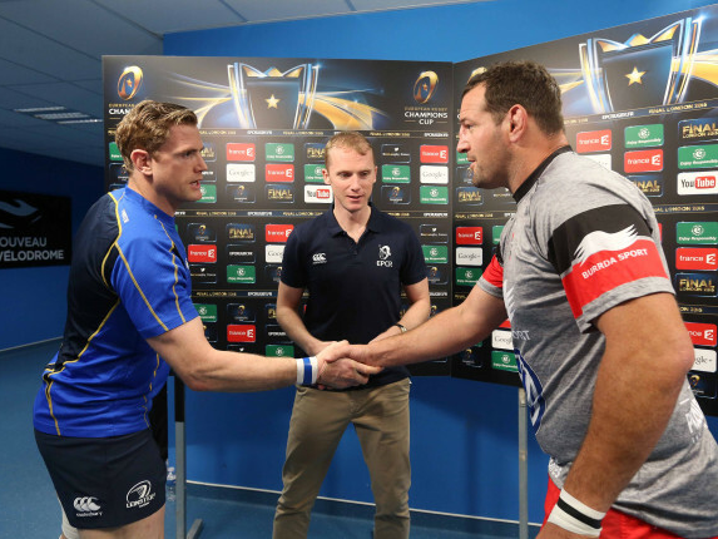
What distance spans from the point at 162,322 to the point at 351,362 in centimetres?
69

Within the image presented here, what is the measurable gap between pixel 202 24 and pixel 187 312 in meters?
2.31

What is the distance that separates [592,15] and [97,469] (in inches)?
109

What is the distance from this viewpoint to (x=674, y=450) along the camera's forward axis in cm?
89

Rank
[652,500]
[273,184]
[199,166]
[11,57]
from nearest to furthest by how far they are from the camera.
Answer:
[652,500] → [199,166] → [273,184] → [11,57]

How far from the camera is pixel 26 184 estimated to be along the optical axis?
293 inches

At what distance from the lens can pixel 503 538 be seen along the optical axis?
105 inches

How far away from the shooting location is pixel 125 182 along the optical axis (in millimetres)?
2367

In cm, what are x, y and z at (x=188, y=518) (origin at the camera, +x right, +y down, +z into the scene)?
(-94, 137, 282)

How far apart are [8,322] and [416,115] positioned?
7029 millimetres

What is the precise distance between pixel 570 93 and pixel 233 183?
1522mm

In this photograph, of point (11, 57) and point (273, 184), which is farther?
point (11, 57)

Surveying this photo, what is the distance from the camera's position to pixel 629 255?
743 mm

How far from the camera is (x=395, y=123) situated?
239 centimetres

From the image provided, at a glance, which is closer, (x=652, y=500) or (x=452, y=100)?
(x=652, y=500)

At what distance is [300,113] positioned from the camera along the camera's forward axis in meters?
2.40

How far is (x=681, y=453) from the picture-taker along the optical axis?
0.89 m

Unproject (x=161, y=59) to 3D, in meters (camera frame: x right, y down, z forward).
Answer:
(-0.92, -0.97, 2.36)

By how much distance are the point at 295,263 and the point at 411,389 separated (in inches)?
44.6

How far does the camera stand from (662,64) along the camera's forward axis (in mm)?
1800

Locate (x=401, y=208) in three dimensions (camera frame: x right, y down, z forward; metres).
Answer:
(0.20, -0.29, 2.43)

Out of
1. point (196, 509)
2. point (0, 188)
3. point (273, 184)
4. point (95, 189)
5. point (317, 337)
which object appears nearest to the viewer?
point (317, 337)

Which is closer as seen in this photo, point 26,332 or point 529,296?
point 529,296
